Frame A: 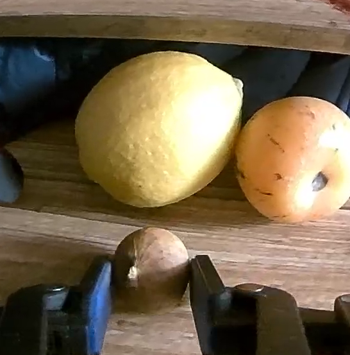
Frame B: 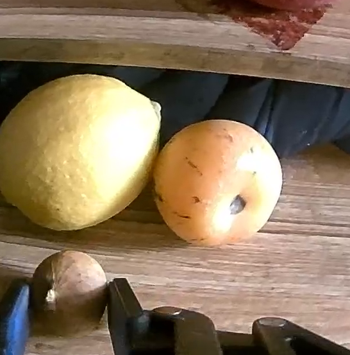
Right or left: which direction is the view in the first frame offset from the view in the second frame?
left
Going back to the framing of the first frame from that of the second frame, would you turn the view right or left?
left
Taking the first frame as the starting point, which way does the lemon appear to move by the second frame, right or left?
left
